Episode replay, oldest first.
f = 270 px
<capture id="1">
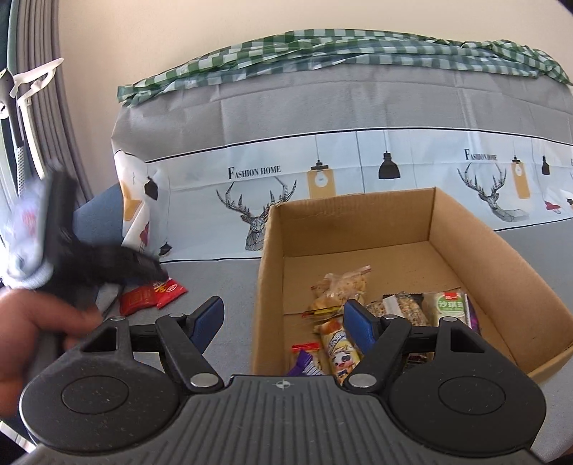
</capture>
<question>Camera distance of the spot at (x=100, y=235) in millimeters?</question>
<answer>around 423 mm</answer>
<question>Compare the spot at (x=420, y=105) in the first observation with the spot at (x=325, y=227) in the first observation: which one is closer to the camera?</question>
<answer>the spot at (x=325, y=227) in the first observation</answer>
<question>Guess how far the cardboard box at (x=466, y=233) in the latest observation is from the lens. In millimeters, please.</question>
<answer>around 314 mm</answer>
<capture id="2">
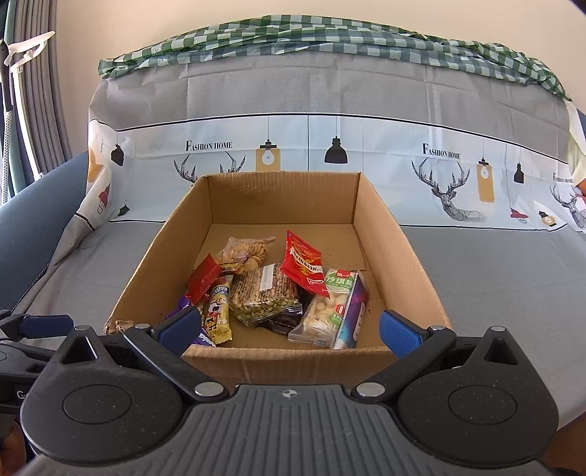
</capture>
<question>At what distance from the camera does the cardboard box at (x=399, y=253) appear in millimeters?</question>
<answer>around 289 mm</answer>
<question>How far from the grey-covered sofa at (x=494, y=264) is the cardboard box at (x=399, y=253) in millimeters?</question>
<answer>around 317 mm</answer>
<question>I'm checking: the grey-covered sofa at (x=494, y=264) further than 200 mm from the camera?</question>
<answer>yep</answer>
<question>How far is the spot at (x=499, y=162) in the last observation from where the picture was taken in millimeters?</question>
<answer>around 617 mm</answer>
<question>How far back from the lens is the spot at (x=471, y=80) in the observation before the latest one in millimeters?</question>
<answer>around 511 mm</answer>
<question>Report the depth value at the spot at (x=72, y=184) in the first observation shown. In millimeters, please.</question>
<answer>around 171 mm</answer>
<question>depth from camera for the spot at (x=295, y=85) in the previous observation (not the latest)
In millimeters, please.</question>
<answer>around 563 mm</answer>
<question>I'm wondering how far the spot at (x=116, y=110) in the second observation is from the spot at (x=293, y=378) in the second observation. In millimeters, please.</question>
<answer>around 793 mm</answer>
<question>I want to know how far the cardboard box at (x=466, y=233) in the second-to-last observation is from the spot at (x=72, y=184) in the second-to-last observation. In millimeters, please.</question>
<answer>around 461 mm</answer>
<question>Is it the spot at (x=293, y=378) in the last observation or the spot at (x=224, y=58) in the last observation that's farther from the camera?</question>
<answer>the spot at (x=224, y=58) in the last observation</answer>
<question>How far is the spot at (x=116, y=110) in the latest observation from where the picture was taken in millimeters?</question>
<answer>around 585 mm</answer>
